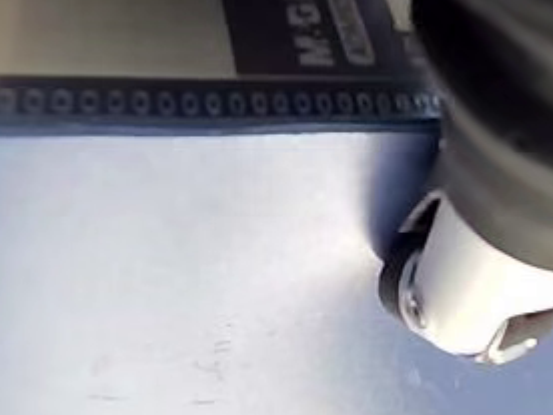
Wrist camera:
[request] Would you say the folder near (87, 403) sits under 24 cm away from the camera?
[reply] Yes.
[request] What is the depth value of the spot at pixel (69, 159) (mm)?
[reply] 81
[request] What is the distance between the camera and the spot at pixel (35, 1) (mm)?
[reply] 91
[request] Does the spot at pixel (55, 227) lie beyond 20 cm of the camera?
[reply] No.
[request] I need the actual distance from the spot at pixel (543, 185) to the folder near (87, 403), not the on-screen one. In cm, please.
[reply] 9.7
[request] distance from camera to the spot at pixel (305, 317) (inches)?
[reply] 4.2
